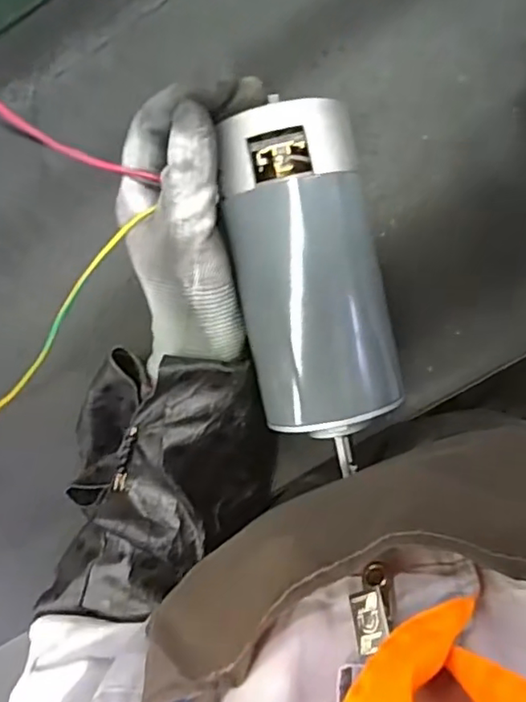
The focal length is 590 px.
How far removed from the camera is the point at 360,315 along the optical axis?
319 millimetres

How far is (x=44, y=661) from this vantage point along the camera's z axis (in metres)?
0.313

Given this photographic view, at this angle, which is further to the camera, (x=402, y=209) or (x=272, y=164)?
(x=402, y=209)

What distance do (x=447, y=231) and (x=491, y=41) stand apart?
112 mm

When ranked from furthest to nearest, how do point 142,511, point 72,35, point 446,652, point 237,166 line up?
point 72,35, point 142,511, point 237,166, point 446,652

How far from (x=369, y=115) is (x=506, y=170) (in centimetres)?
9.1

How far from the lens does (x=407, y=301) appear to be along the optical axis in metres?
0.372

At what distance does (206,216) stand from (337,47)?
0.485 ft

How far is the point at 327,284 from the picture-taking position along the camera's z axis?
0.322m

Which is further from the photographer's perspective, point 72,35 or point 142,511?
point 72,35

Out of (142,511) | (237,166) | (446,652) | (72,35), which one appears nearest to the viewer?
(446,652)

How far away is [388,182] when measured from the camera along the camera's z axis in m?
0.358

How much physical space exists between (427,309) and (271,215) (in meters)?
0.124

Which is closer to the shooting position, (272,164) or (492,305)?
(272,164)

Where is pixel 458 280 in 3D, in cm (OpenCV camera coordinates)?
(12.5, -4.5, 36.9)

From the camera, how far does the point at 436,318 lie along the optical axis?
0.373m

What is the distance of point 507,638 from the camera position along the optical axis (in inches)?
7.70

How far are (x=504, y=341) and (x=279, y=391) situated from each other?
150 millimetres

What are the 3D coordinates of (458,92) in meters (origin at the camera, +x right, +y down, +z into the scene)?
(0.118, -0.155, 0.346)

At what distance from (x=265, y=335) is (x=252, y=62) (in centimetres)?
17.1

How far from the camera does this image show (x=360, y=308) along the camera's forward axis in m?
0.319

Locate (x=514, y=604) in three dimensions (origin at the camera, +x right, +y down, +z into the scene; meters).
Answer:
(0.088, 0.088, 0.202)

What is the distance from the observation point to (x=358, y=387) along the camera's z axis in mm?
324
